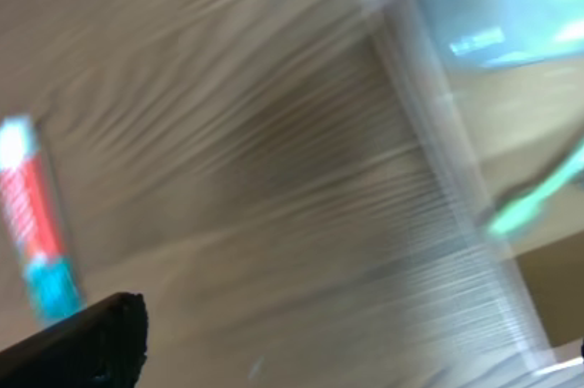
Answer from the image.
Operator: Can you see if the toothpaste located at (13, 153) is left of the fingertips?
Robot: yes
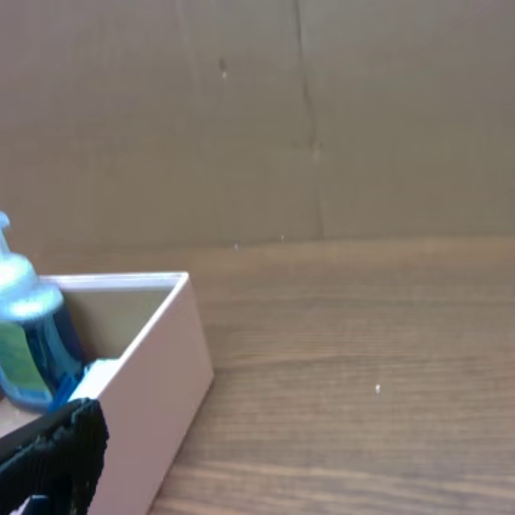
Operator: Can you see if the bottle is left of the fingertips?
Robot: yes
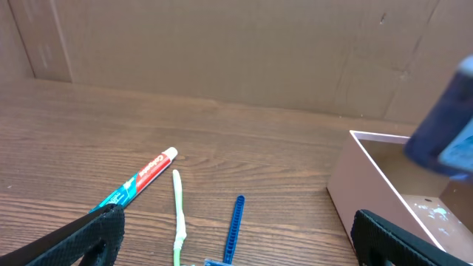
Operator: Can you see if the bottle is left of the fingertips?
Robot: no
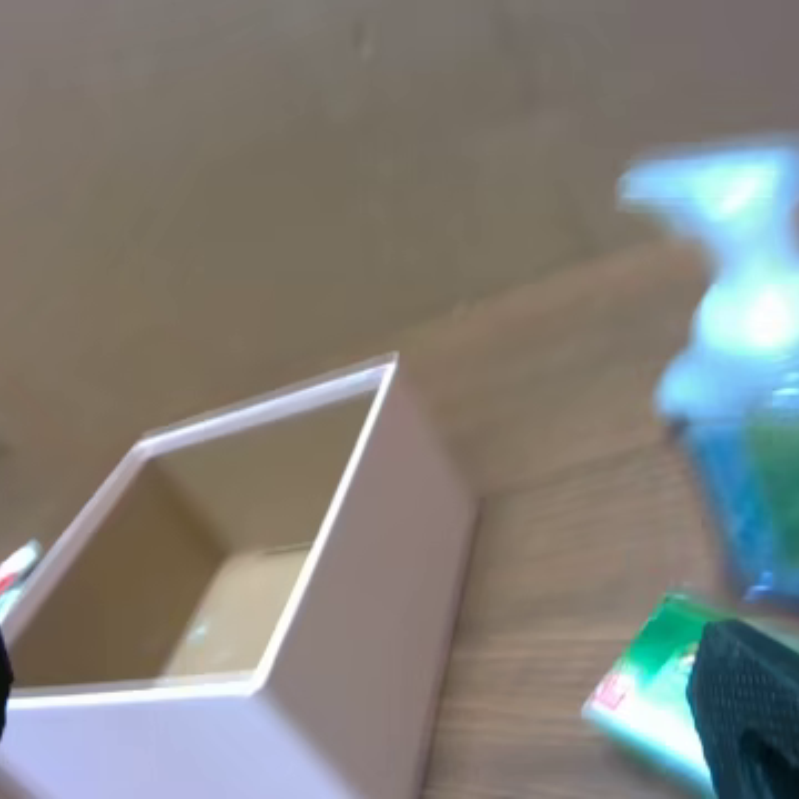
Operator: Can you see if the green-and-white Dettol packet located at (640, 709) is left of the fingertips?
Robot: no
